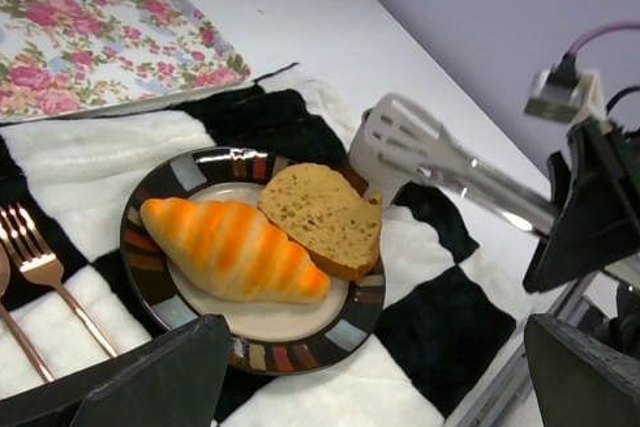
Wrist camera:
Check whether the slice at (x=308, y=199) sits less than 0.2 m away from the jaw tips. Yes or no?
no
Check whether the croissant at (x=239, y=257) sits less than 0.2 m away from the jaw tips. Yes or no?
no
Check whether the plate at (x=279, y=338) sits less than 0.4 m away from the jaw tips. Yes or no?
yes
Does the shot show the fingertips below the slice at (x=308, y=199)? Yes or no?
yes
